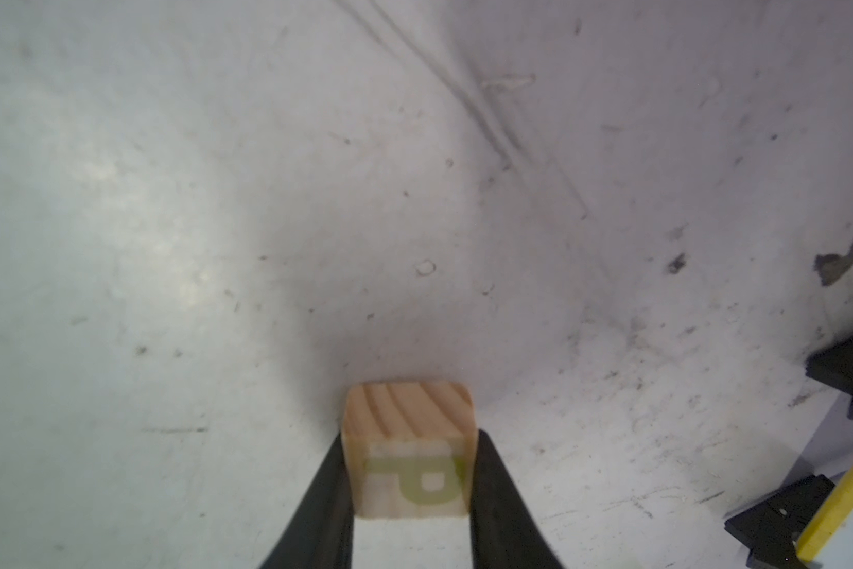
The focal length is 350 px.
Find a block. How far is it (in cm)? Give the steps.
Position in the image: (410, 428)
Endpoints: (343, 451), (476, 448)
Apparent span = √((476 - 343)² + (451 - 448)²) = 133 px
Physical span ≈ 2.9 cm
Distance = focal length · physical span / apparent span = 350 · 2.9 / 133 = 7.6 cm
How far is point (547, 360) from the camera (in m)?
0.101
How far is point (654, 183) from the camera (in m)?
0.081
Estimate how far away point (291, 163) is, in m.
0.059
